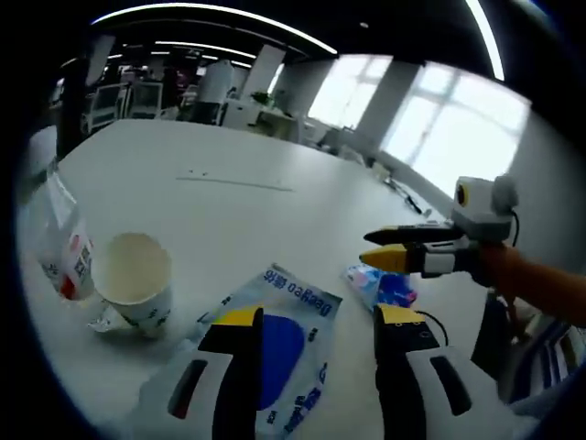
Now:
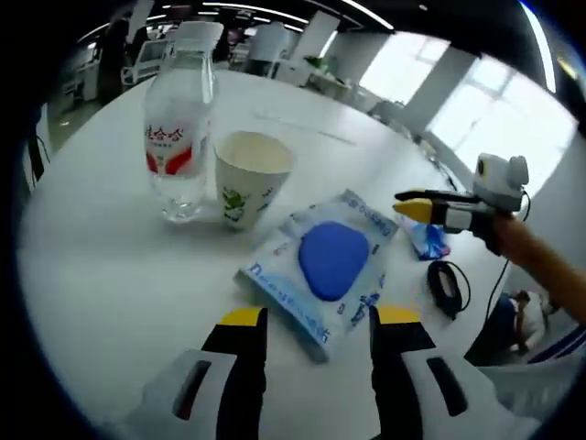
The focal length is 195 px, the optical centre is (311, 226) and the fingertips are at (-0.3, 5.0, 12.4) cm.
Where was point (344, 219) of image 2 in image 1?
[269, 306]
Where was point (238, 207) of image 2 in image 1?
[136, 325]
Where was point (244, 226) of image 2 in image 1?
[154, 336]
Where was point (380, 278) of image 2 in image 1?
[321, 370]
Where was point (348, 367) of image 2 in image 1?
out of view
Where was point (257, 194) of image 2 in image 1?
[144, 318]
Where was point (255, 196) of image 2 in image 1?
[143, 319]
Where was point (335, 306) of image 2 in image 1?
[264, 415]
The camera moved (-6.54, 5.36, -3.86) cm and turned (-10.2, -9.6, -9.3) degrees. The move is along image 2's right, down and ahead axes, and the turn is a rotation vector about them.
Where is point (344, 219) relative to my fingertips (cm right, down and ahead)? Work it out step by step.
In image 1: (269, 306)
Lens distortion: too large to triangulate
Depth by eye ≈ 25.1 cm
Right of the camera = (x − centre x) × depth / focal length = (344 − 311) × 25.1 / 195 = 4.2 cm
Down from the camera = (y − centre y) × depth / focal length = (219 − 226) × 25.1 / 195 = -0.9 cm
From the fingertips = (right, down, depth) − fingertips = (4.2, -0.9, 25.1) − (-0.3, 5.0, 12.4) = (4.5, -5.9, 12.7) cm
Between the fingers? no
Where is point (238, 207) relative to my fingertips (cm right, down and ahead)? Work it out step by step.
In image 1: (136, 325)
Lens distortion: too large to triangulate
Depth by eye ≈ 16.0 cm
Right of the camera ≈ -6.4 cm
Down from the camera ≈ -1.6 cm
From the fingertips = (right, down, depth) − fingertips = (-6.4, -1.6, 16.0) − (-0.3, 5.0, 12.4) = (-6.1, -6.6, 3.6) cm
Between the fingers? no
